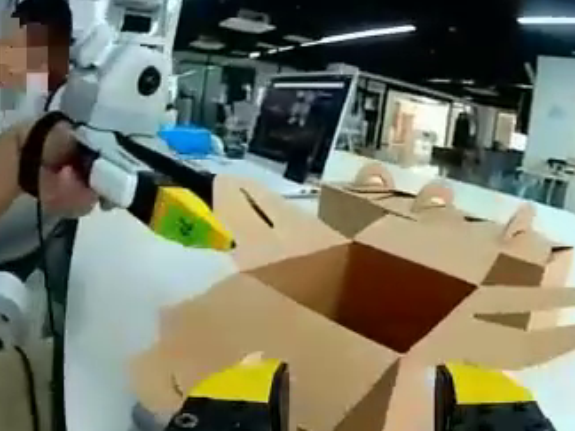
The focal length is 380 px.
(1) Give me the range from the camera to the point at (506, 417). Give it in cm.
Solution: Around 6.7 cm.
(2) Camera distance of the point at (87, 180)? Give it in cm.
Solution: Around 22.1 cm.
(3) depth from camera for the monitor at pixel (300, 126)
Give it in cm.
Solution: Around 81.6 cm.
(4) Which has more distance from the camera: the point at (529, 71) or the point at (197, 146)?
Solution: The point at (529, 71).
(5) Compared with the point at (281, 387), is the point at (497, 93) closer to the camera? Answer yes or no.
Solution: No.
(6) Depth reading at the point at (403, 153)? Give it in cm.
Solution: Around 494.4 cm.
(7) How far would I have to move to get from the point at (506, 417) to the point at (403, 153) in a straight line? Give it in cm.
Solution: Around 519.7 cm.
